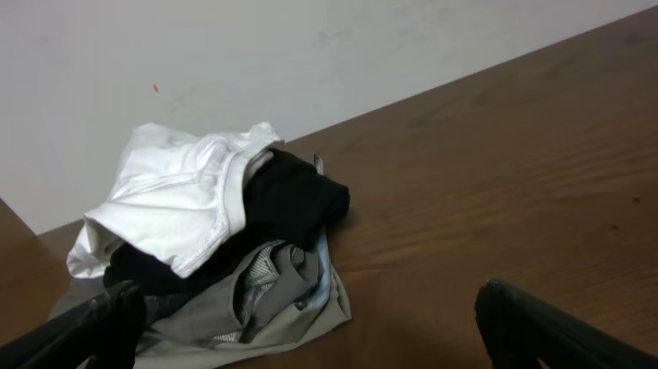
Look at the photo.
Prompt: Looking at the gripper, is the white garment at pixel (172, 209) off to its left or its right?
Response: left

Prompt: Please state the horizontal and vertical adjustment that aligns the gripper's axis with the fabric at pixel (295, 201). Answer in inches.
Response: left by 0.5 inches, then down by 3.4 inches

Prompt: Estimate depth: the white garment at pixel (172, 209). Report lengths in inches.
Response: 11.0 inches

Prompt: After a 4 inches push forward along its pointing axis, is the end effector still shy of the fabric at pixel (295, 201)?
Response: yes

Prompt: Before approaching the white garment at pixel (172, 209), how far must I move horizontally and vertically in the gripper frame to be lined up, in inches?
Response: left by 4.3 inches, then down by 3.0 inches

